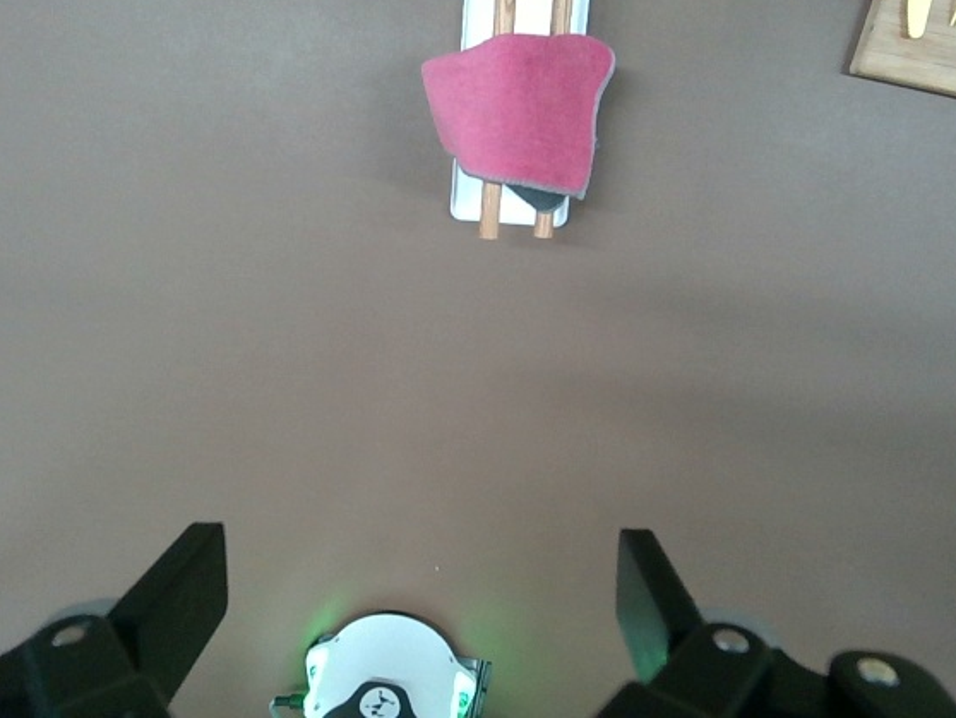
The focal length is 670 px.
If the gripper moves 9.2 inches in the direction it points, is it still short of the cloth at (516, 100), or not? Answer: yep
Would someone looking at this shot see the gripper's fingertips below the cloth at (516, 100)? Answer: yep
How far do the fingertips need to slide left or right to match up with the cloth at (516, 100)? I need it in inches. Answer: 1.8 inches right
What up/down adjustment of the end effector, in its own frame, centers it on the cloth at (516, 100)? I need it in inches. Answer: 7.3 inches up
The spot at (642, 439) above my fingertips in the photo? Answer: yep
